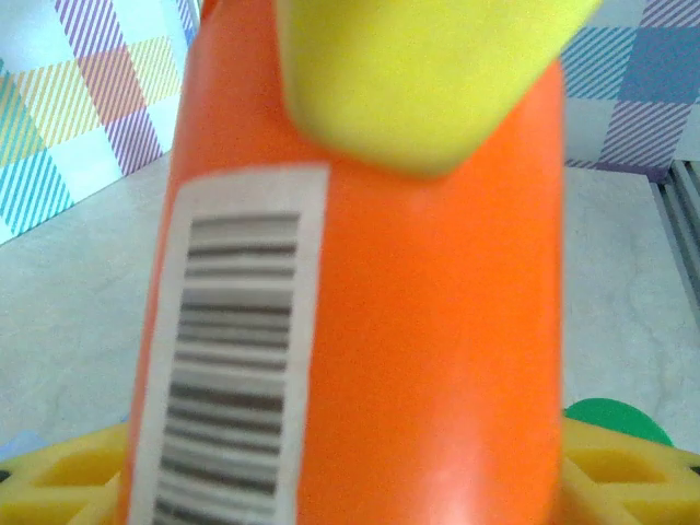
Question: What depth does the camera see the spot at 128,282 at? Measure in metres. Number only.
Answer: 0.431

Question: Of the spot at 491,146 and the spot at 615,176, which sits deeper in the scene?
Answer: spot at 615,176

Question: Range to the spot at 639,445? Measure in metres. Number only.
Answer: 0.069

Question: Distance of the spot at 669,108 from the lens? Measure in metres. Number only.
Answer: 0.558

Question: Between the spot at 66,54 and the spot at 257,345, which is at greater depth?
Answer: spot at 66,54

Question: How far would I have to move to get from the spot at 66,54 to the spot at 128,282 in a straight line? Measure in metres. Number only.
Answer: 0.333

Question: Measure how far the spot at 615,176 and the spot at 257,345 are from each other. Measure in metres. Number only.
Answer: 0.639

